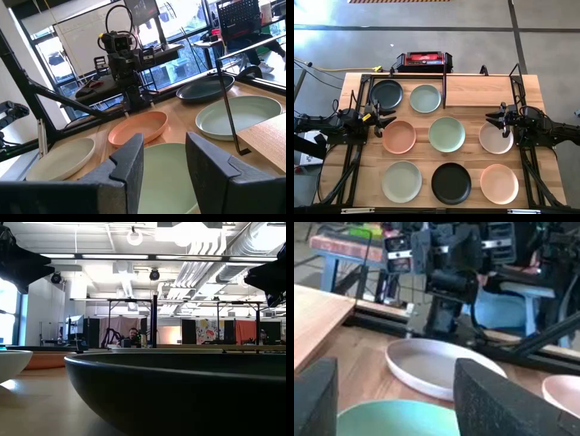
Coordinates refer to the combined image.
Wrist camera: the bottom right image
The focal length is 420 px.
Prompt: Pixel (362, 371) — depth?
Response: Around 0.601 m.

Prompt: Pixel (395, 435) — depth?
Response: Around 0.459 m.

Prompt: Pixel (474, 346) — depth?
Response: Around 0.783 m.

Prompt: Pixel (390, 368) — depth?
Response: Around 0.613 m.

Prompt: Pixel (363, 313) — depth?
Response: Around 0.828 m.

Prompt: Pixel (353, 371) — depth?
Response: Around 0.594 m.

